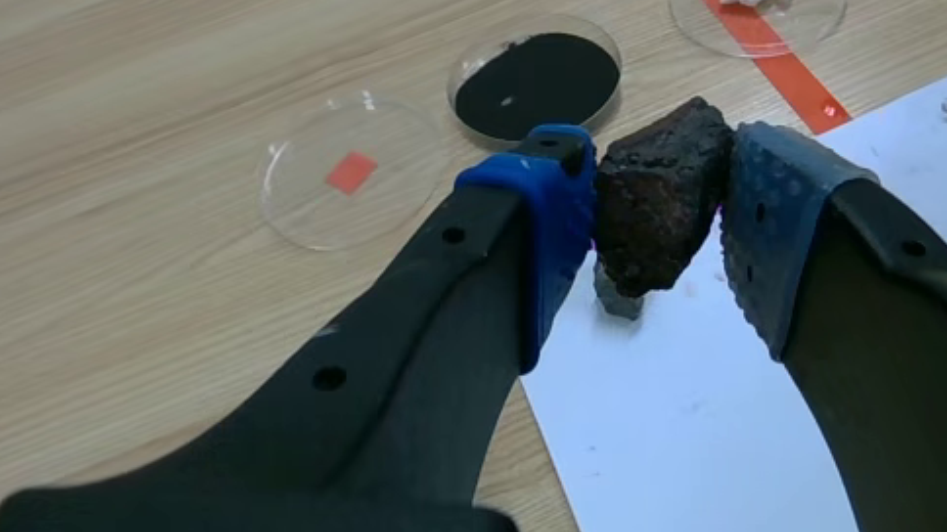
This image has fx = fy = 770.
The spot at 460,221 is 19 centimeters above the work surface.
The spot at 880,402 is 18 centimeters above the work surface.
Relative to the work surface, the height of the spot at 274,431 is 21 centimeters.
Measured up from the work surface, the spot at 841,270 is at 18 centimeters.
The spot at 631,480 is 0 centimeters above the work surface.
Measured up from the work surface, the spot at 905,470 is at 18 centimeters.
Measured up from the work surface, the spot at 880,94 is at 0 centimeters.
